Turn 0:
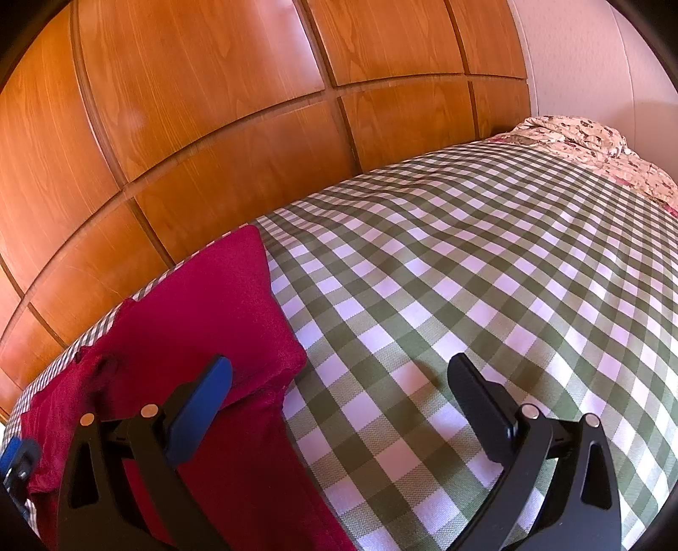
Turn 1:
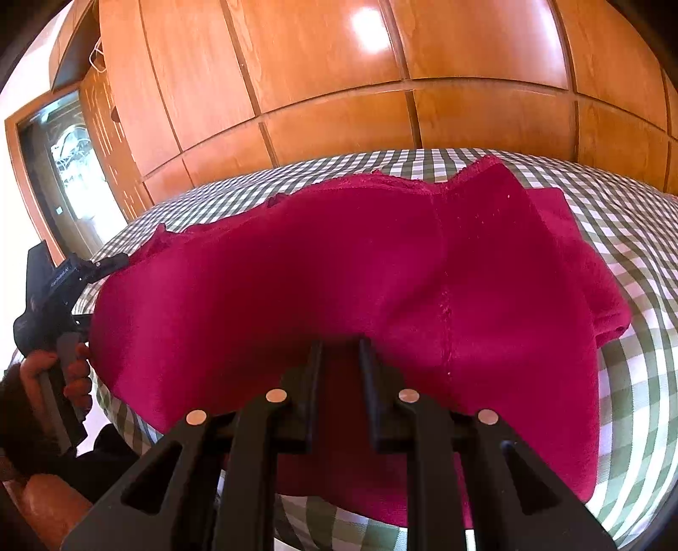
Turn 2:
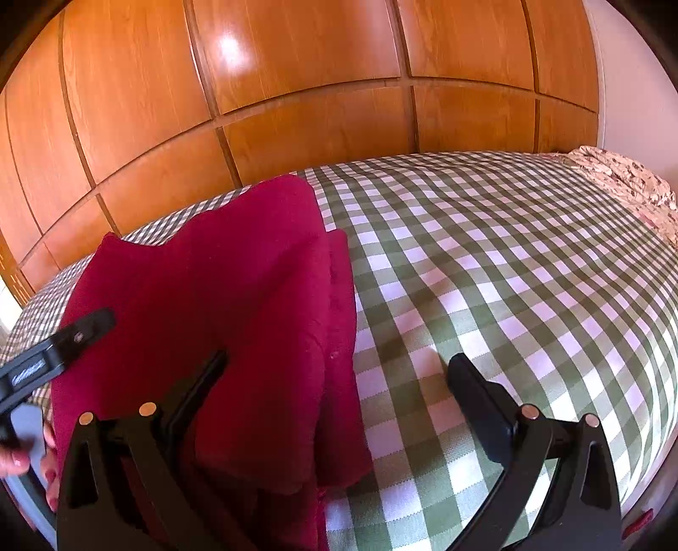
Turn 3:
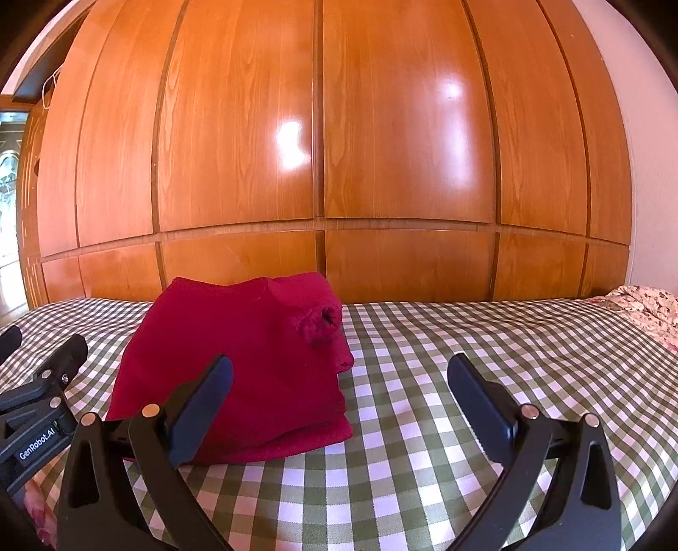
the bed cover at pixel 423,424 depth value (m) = 0.20
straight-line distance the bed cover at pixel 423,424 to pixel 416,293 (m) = 0.36
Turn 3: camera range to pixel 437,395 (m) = 0.23
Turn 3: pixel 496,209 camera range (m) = 0.48
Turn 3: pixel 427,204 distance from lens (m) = 0.48
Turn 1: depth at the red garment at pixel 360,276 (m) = 0.14
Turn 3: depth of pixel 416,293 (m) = 0.53
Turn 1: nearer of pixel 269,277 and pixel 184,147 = pixel 269,277
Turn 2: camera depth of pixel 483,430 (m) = 0.08
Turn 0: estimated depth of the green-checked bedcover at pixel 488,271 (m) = 0.17
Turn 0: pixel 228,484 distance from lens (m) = 0.10
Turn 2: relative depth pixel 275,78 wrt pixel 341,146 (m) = -0.12
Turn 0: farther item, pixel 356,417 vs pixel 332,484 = pixel 356,417
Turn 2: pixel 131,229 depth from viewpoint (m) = 0.49
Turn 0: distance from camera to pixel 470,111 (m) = 0.53
